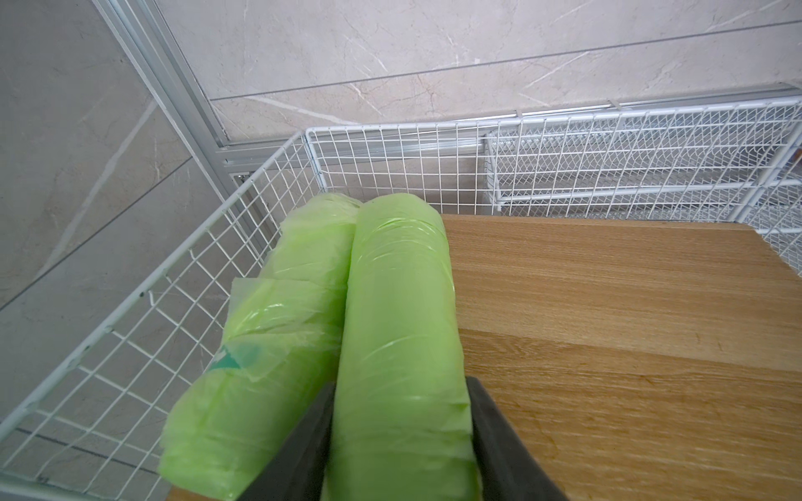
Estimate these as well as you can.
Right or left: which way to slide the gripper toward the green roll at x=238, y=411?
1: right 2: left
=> 2: left
